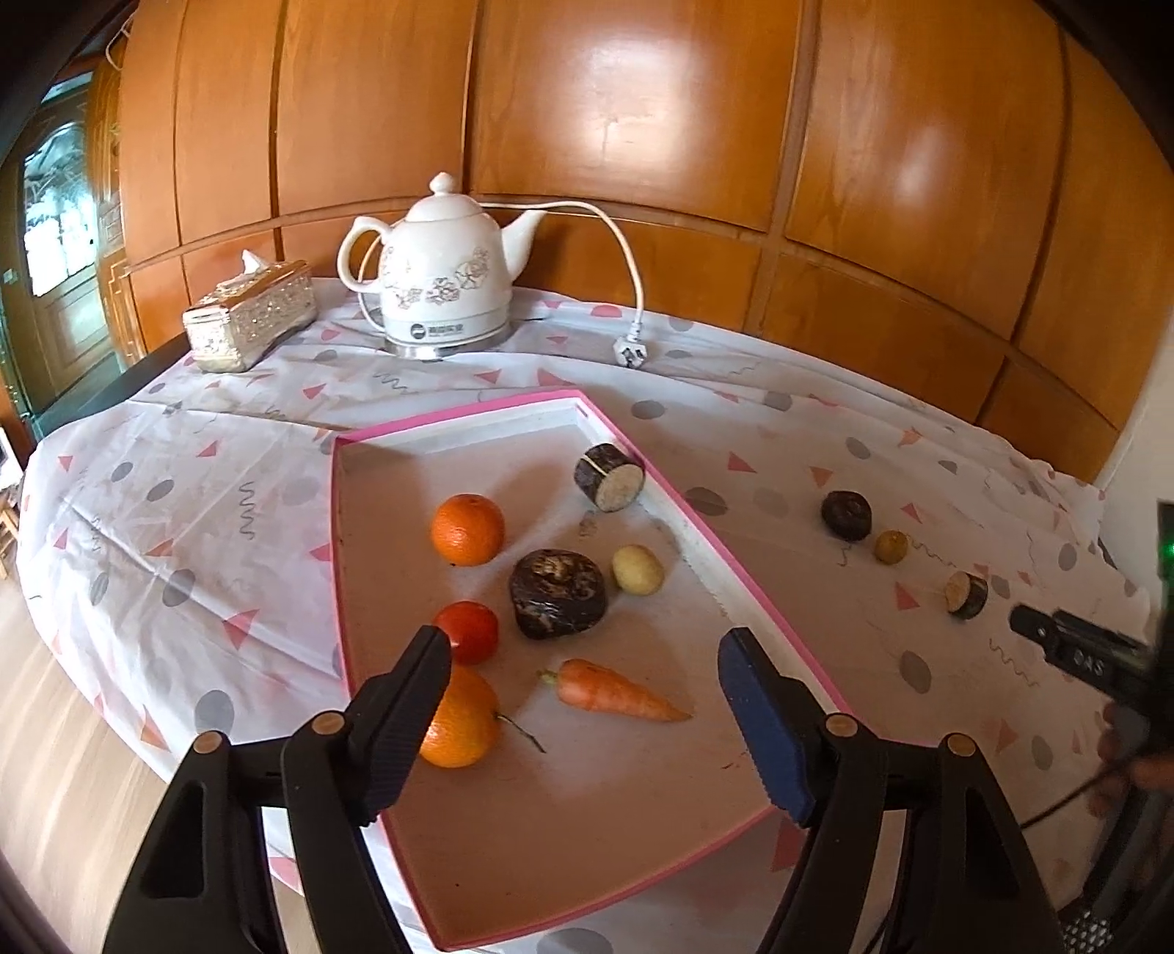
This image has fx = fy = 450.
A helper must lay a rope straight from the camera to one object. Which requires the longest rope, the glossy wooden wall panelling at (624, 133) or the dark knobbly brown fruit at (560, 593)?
the glossy wooden wall panelling
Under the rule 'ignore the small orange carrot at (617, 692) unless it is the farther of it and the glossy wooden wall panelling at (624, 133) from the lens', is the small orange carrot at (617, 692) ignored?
yes
